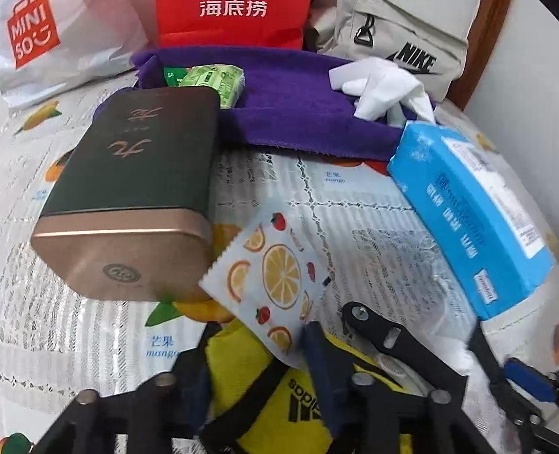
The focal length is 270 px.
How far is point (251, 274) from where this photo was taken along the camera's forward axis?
0.098m

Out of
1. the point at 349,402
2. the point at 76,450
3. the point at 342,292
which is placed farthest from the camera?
the point at 342,292

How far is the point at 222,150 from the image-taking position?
0.685 feet

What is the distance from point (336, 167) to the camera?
0.219 meters

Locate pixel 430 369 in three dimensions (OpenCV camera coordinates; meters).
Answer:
(0.084, 0.074, 0.113)

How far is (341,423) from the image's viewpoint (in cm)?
6.0

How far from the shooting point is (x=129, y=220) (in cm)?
8.3

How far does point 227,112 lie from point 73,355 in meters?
0.183

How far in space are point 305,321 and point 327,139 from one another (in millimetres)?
139

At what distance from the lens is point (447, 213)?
0.172 metres

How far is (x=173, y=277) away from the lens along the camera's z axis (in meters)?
0.107

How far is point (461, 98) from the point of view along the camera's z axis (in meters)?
0.567

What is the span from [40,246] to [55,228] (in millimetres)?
14

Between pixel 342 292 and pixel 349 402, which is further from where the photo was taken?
pixel 342 292

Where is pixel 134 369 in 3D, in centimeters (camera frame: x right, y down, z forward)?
(-7.0, 6.7, 10.1)

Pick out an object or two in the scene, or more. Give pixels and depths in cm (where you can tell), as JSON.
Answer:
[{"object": "rose-gold lid", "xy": [125, 253], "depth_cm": 8.9}, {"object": "green snack packet", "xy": [214, 79], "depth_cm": 21.5}, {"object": "purple towel", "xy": [288, 103], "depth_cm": 26.7}, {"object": "white Miniso plastic bag", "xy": [49, 42]}]

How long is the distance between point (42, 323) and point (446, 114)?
24.95 inches

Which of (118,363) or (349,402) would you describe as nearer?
(349,402)
